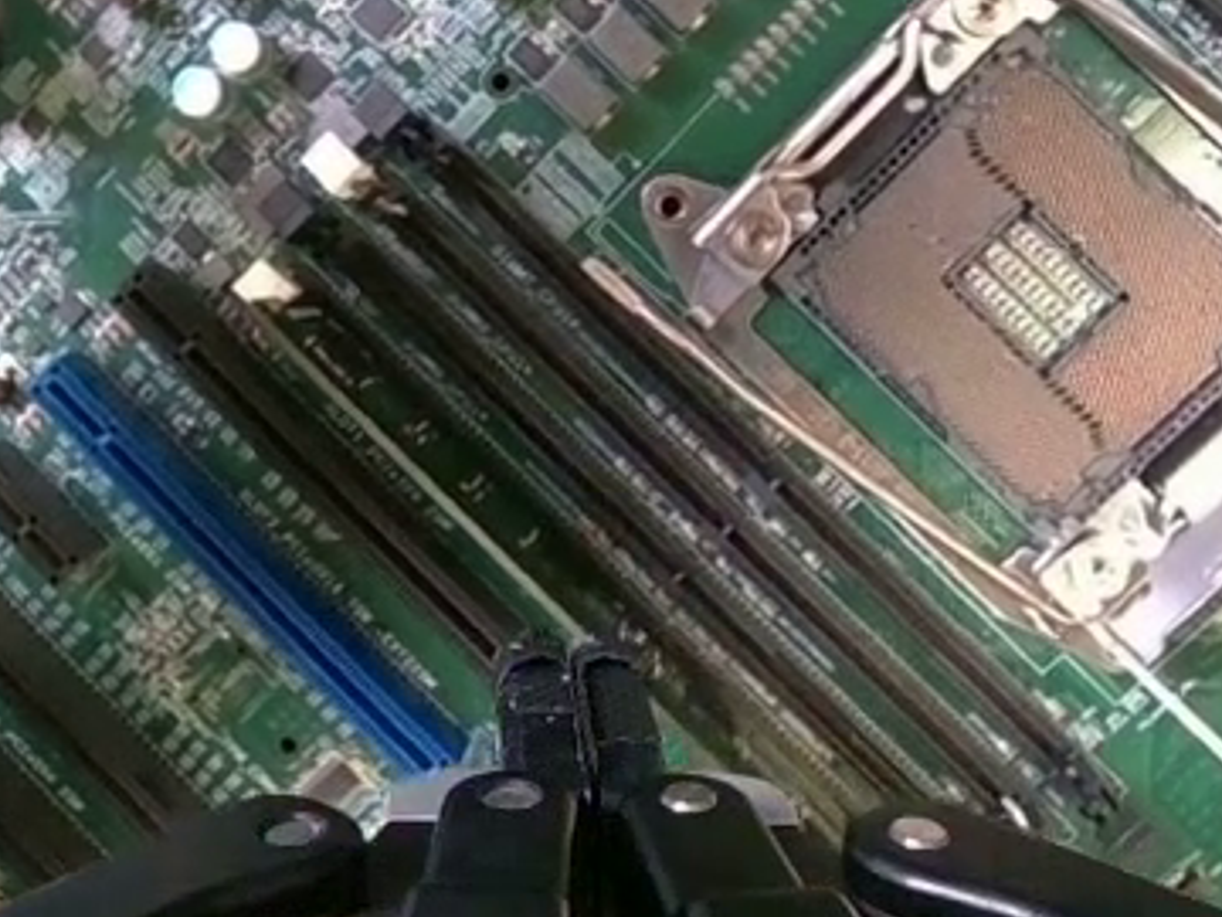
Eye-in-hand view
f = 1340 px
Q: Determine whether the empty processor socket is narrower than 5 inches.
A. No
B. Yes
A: B
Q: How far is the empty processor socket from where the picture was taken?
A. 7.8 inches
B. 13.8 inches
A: A
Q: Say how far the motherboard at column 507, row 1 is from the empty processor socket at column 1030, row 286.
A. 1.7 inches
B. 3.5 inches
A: B
